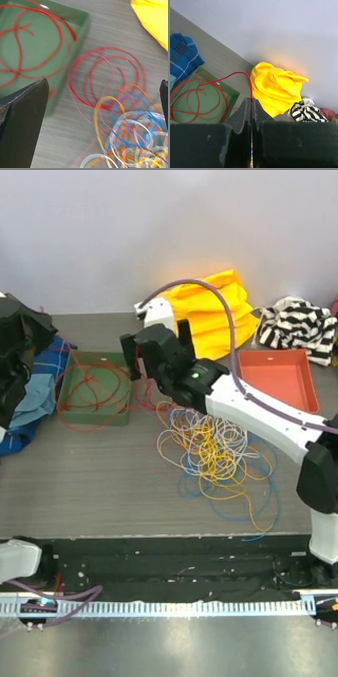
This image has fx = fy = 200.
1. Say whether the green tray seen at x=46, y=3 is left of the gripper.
yes
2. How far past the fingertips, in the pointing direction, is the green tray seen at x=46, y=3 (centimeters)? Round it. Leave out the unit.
23
